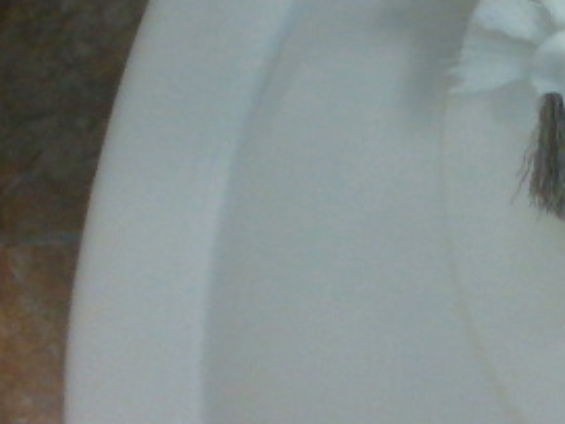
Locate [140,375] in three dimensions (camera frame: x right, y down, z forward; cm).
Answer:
(-3.7, 4.2, 34.1)

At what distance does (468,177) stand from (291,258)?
0.125 m

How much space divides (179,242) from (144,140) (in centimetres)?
2.9

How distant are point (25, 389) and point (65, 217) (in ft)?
0.320

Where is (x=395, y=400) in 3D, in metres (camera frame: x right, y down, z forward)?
(0.041, 0.067, 0.458)

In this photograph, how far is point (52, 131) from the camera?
0.734 metres

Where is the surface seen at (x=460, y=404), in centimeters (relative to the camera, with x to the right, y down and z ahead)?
(6.8, 7.3, 48.3)

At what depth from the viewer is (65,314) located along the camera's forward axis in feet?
2.410

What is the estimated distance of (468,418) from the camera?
0.485 m

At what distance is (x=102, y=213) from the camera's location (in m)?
0.343

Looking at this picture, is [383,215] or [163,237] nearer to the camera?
[163,237]

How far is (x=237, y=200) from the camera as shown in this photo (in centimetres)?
34.7

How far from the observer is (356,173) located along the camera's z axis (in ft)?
1.431

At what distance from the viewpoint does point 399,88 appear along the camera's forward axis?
0.448 meters

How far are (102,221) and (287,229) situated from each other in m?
0.074

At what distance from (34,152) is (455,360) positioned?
1.101 ft

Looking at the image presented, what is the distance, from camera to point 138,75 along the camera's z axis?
1.123ft

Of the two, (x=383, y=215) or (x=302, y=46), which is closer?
(x=302, y=46)

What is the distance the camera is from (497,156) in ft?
1.686

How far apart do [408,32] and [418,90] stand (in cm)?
3.5
